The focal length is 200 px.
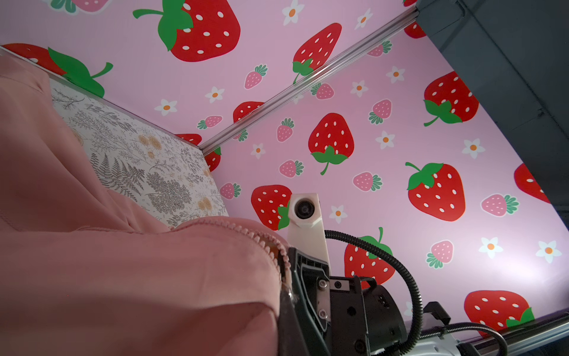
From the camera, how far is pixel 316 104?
769 mm

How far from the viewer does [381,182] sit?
27.30 inches

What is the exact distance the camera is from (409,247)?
2.166ft

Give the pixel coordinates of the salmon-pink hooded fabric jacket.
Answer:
[123,277]

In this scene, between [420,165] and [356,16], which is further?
[420,165]

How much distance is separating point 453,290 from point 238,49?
36.41 inches

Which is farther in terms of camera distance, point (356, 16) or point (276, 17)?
point (356, 16)

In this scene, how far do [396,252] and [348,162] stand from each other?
325mm

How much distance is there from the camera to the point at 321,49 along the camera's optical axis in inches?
26.53

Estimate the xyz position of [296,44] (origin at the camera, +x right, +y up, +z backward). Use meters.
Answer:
(0.061, 0.403, -0.602)

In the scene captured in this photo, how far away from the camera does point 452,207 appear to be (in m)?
0.64

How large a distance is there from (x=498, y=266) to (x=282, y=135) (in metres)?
0.79

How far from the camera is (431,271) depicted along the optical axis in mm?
641

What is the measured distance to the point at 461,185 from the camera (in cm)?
63.8

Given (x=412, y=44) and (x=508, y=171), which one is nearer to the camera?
(x=508, y=171)

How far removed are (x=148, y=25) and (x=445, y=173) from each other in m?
0.88

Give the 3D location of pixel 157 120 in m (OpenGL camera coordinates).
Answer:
(-0.357, 0.187, -0.595)

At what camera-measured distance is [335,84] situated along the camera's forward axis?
0.76 m
